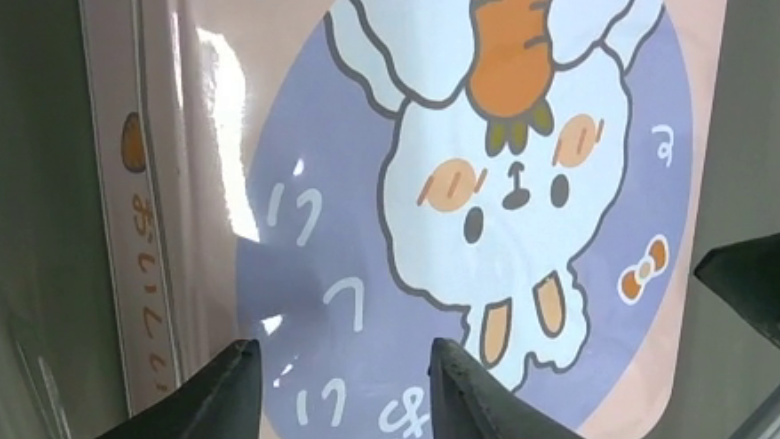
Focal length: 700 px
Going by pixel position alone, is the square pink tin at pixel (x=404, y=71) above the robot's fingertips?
yes
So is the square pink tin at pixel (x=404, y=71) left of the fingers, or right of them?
right
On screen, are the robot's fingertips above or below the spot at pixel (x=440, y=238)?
below
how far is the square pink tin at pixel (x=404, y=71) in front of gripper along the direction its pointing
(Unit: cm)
5.2
